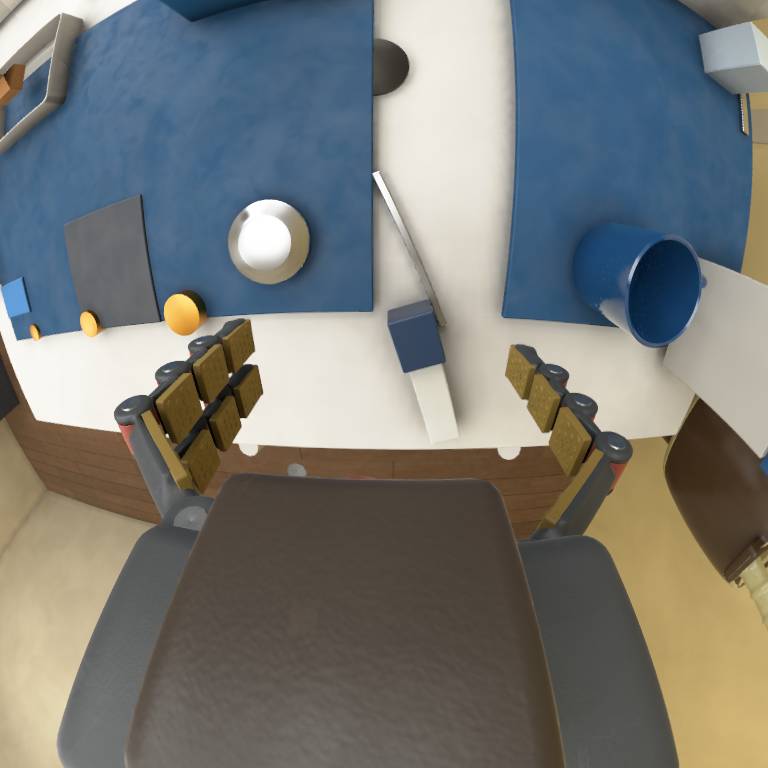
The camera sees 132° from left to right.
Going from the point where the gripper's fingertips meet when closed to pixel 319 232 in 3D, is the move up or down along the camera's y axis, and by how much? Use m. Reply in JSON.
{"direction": "up", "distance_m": 0.116}

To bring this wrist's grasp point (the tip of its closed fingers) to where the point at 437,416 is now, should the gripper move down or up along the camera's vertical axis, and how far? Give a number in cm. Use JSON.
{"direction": "down", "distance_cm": 4.7}

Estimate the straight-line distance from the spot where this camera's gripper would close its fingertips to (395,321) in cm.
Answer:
11.0

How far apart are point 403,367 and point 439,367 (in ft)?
0.122

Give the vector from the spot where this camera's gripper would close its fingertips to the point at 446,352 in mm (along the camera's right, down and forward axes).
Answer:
(64, -18, 162)

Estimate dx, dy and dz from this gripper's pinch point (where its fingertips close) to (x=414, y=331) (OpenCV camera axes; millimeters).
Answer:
(27, -30, 106)

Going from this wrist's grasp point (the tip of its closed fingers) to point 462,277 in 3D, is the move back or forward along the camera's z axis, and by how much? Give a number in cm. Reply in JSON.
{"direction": "forward", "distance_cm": 12.3}

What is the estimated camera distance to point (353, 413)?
1.213ft

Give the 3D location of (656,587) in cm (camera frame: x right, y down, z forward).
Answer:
(108.7, 81.2, 82.7)

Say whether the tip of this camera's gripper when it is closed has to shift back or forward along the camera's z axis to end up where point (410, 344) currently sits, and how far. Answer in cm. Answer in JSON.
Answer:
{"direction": "forward", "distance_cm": 11.2}

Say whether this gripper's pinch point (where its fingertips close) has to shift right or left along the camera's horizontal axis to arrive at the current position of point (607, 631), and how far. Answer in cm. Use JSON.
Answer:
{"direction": "right", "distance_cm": 3.4}

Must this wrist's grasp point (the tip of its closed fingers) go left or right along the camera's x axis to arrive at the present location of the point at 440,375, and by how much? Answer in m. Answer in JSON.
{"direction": "right", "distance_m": 0.054}

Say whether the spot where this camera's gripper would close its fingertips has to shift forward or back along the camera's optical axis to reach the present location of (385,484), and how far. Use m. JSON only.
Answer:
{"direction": "back", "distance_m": 0.135}

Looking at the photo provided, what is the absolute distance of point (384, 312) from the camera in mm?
310

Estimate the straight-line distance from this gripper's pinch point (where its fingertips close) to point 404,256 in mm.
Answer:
153

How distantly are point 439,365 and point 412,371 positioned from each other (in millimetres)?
26

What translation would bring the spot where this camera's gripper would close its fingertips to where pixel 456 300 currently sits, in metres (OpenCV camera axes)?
(0.070, -0.065, 0.134)

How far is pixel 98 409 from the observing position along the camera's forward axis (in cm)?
37.9

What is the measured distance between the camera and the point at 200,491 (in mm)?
111

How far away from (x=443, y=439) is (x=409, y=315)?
14.6cm
